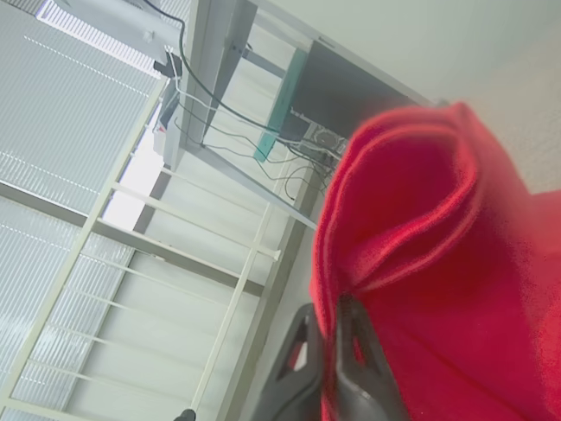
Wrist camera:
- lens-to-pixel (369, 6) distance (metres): 0.81
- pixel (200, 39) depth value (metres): 1.16
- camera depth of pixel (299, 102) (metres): 1.52
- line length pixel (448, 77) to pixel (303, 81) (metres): 0.73
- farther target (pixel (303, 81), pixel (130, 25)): pixel (303, 81)
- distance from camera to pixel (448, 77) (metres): 0.87
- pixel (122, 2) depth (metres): 1.27
